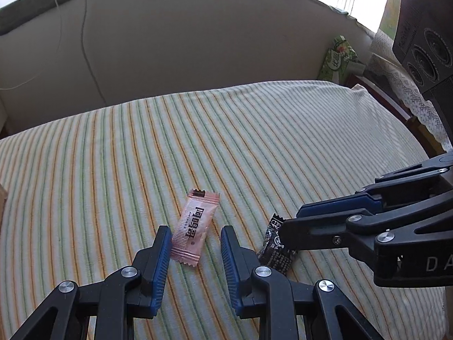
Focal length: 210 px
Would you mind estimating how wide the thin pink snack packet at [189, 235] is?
roughly 19 millimetres
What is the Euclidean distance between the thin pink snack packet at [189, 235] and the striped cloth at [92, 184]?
roughly 83 millimetres
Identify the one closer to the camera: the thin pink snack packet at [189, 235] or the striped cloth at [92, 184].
the thin pink snack packet
